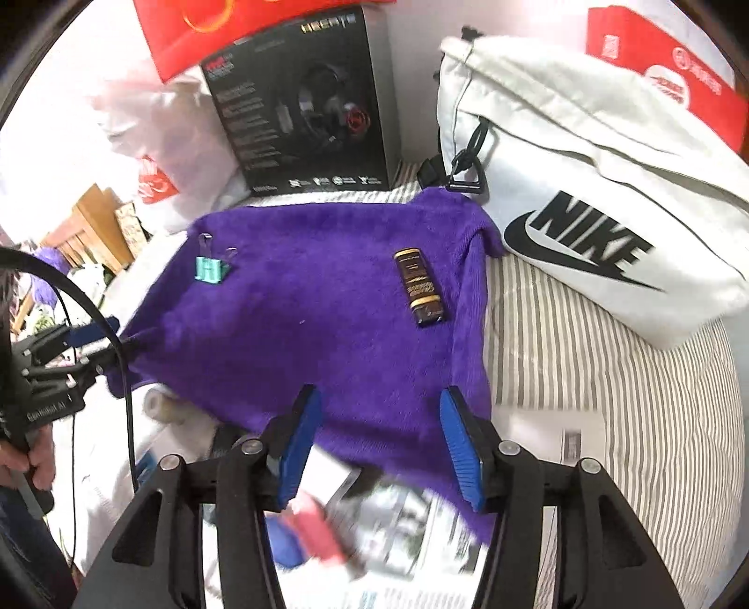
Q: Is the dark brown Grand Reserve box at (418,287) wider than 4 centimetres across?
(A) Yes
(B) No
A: (B)
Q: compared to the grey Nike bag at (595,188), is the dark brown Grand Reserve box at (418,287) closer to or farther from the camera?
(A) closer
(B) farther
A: (B)
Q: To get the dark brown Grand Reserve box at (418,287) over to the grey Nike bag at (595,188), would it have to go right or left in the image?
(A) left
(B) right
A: (B)
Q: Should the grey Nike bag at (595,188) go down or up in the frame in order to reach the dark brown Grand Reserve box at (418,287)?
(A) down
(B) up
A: (A)
